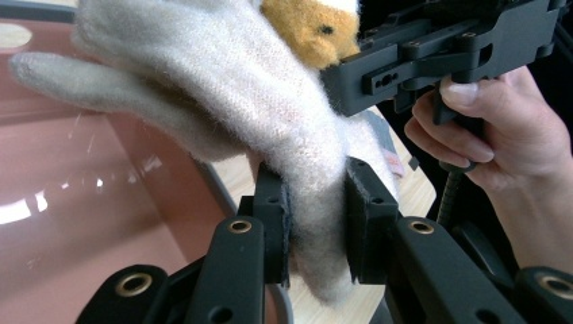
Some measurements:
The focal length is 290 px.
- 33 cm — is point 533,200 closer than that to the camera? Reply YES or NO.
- YES
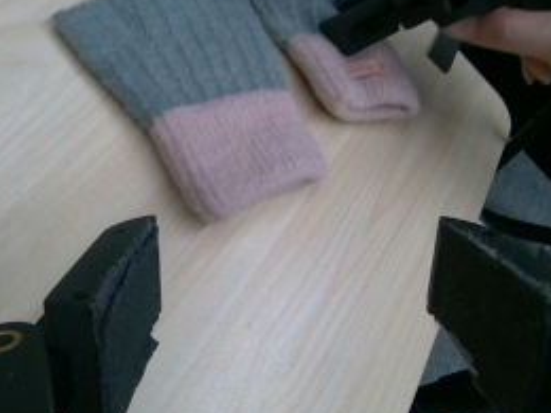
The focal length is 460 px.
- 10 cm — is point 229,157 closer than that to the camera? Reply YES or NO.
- NO
